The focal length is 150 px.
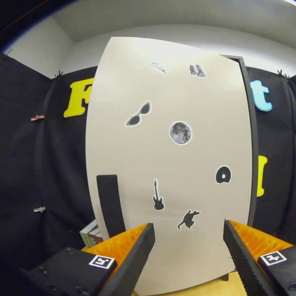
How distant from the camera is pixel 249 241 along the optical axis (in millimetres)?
71

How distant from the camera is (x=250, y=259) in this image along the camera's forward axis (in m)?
0.049

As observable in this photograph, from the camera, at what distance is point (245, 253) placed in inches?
2.25

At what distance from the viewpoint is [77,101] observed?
68.5 cm
